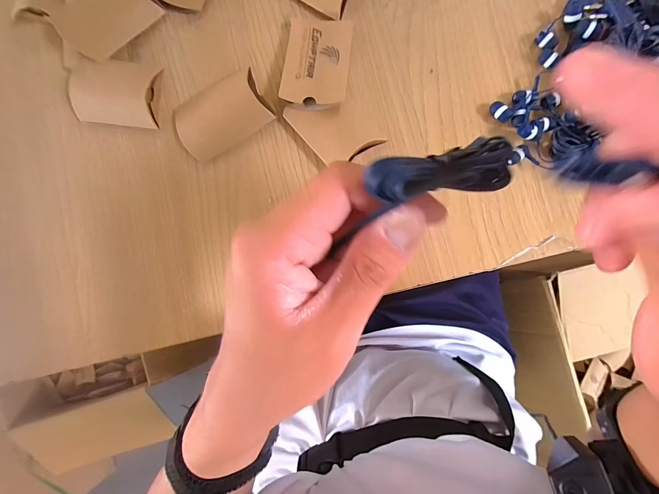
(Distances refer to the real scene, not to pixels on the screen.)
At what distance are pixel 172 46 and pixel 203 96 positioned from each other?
0.062 meters

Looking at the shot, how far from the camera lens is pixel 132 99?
0.294 metres

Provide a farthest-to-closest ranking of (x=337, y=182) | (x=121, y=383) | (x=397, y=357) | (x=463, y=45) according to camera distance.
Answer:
(x=121, y=383)
(x=397, y=357)
(x=463, y=45)
(x=337, y=182)

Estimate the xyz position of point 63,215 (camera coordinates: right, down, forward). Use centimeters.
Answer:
(-25.9, -3.0, 30.0)

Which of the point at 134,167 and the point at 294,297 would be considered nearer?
the point at 294,297

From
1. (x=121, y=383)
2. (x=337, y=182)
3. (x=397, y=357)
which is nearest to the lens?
(x=337, y=182)

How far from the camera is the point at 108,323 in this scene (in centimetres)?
29.7

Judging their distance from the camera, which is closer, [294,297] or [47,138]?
[294,297]

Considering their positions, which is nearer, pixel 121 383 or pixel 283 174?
pixel 283 174

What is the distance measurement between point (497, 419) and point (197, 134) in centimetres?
45.4

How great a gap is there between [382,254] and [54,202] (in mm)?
343

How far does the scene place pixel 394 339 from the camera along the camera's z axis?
46.9 cm

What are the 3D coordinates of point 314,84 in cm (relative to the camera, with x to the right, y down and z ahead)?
(-1.3, -14.1, 26.8)

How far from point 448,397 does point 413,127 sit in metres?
0.311

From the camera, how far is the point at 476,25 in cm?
28.2

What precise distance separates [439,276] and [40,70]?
0.443m

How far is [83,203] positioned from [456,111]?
0.364 m

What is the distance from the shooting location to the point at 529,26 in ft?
0.910

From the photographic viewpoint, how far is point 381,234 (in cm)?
11.5

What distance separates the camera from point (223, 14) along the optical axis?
0.301m

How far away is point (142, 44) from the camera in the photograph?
0.984 feet

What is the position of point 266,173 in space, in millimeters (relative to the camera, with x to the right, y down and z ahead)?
(-58, -69, 288)

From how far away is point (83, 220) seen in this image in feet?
0.986
